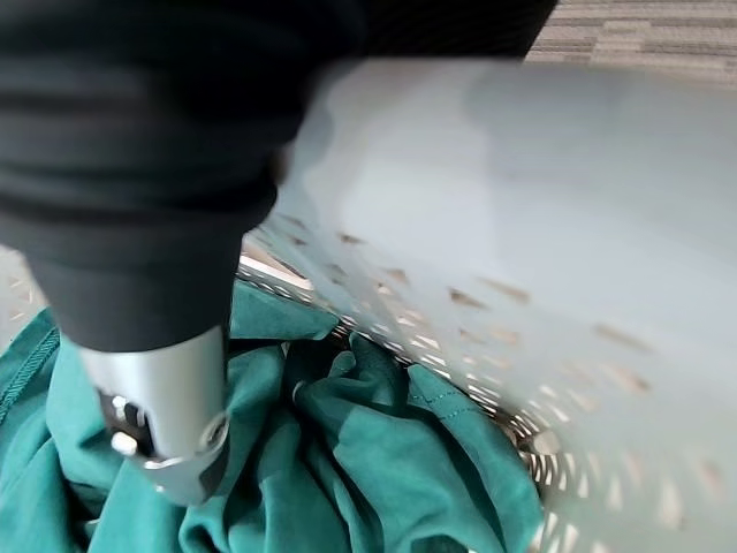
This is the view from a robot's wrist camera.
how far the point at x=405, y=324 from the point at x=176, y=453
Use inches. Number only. 2.8
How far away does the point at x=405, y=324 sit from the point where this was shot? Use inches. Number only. 4.4
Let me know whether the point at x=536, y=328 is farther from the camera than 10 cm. no
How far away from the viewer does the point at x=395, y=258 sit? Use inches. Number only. 2.4
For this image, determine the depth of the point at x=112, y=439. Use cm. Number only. 8.6
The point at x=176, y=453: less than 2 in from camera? no
